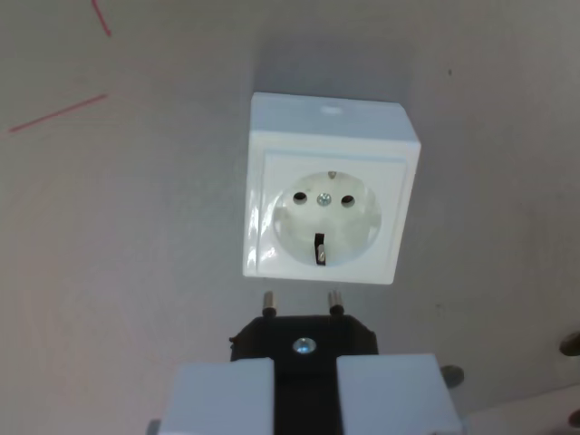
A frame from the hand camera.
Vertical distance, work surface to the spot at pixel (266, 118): 3.2 centimeters
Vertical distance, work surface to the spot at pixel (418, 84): 0.0 centimeters
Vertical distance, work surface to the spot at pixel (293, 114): 2.6 centimeters
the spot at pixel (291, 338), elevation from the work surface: 13.4 centimeters
